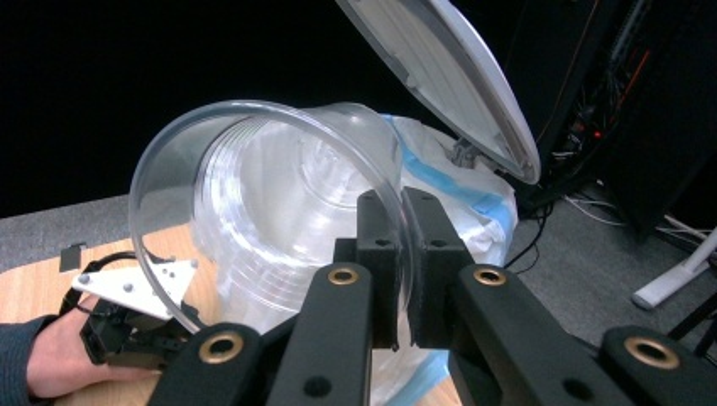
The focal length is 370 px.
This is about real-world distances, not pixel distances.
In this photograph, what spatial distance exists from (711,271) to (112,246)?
204.8 centimetres

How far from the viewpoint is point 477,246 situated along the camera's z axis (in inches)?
8.90

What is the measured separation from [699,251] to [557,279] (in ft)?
1.872

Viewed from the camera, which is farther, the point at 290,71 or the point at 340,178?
the point at 290,71

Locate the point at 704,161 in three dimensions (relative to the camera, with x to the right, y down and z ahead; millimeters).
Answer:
(1155, -137, 1218)

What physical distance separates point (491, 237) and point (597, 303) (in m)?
1.380

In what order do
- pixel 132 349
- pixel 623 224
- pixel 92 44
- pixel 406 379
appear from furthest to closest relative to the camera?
pixel 623 224, pixel 92 44, pixel 132 349, pixel 406 379

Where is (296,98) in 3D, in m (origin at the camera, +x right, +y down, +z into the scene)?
(-0.227, -0.384, 1.363)

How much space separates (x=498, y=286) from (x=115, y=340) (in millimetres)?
332

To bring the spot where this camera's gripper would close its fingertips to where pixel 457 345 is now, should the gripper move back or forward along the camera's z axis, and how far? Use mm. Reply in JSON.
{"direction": "back", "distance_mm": 35}

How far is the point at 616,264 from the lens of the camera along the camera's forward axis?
1.491 meters

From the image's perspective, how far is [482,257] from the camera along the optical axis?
233mm

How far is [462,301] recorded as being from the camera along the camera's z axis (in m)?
0.070

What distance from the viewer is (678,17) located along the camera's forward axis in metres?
1.374

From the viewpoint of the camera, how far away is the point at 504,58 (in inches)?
52.78

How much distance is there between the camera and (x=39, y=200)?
3.982 feet

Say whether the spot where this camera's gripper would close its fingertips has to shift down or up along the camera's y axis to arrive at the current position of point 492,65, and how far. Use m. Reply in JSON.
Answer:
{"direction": "up", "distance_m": 0.066}

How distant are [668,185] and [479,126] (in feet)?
4.995

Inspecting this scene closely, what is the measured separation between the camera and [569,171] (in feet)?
5.811

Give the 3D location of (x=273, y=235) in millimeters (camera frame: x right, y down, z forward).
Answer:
(-40, 16, 173)

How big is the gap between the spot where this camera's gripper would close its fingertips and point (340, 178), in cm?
7.5

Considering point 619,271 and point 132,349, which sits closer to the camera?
point 132,349

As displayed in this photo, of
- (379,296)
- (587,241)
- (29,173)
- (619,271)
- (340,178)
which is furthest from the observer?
(587,241)

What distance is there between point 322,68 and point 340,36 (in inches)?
5.02

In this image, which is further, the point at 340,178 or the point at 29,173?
the point at 29,173

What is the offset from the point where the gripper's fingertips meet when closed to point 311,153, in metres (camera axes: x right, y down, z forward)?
(-0.032, -0.031, 0.073)

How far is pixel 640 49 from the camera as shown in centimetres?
154.8
